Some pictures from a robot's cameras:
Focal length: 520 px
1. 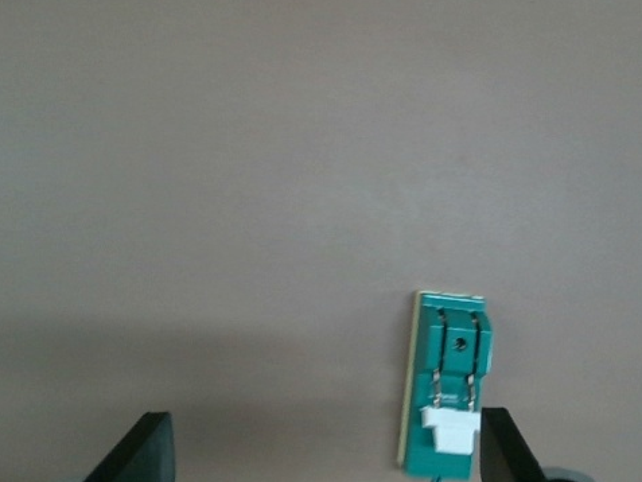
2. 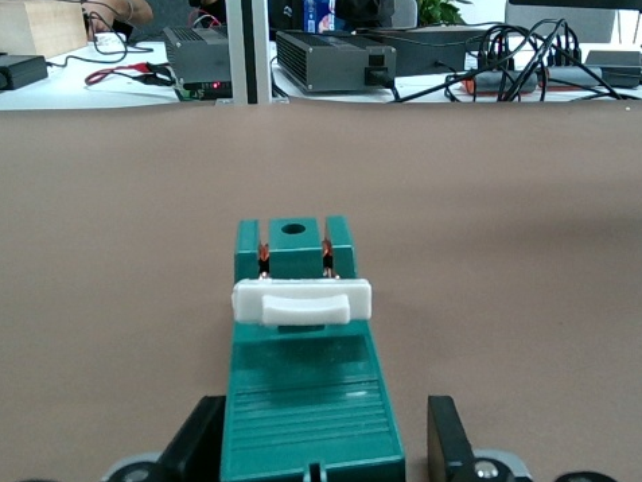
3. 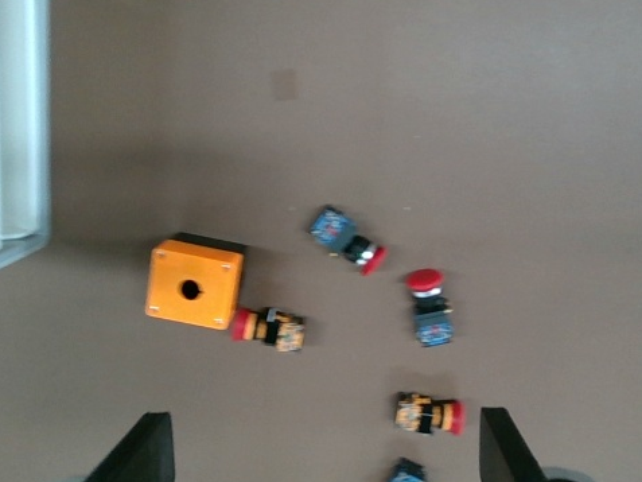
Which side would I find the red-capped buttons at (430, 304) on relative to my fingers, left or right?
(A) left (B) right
B
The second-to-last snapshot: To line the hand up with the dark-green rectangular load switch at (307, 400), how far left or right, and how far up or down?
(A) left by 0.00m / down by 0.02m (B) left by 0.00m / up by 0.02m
B
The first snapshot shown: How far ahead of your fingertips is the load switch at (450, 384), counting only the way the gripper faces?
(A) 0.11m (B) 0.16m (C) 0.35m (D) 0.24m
B
